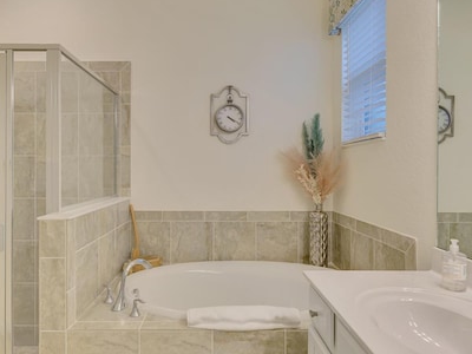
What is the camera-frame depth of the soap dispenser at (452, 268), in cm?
110.1
